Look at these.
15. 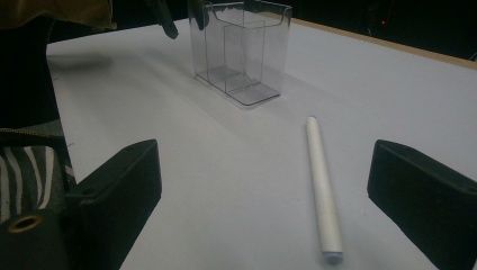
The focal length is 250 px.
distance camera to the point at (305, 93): 312 millimetres
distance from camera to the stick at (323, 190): 173 millimetres
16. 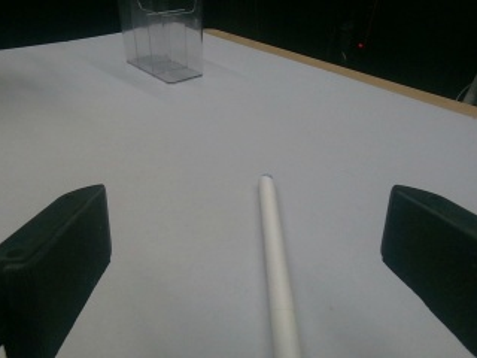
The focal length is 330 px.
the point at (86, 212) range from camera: 76 millimetres
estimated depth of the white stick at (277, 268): 183 millimetres
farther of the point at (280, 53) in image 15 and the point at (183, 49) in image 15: The point at (183, 49) in image 15
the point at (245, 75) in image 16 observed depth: 481 millimetres
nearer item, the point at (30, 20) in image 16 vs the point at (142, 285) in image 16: The point at (142, 285) in image 16
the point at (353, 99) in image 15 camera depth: 298 millimetres
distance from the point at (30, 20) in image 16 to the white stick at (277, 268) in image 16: 752 millimetres
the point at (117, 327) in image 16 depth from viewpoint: 158 millimetres
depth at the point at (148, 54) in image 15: 446 millimetres
